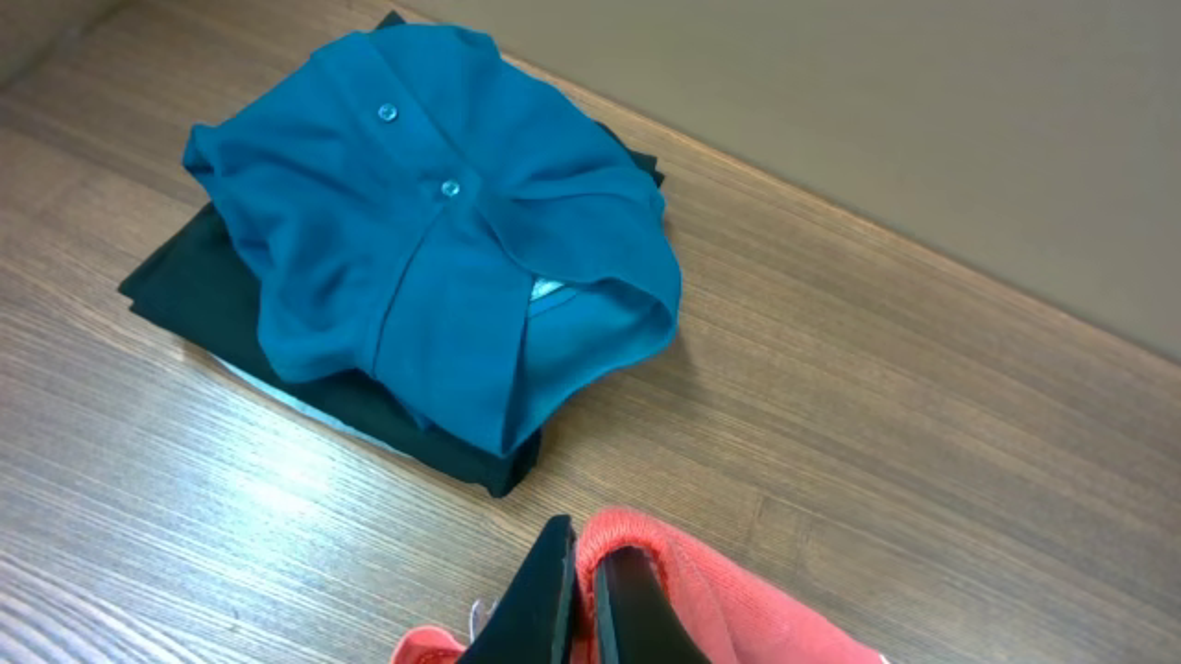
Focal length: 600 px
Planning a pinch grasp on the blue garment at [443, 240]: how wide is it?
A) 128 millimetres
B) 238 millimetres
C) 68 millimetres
B)
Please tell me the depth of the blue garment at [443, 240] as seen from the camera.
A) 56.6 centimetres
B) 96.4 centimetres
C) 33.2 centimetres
C)
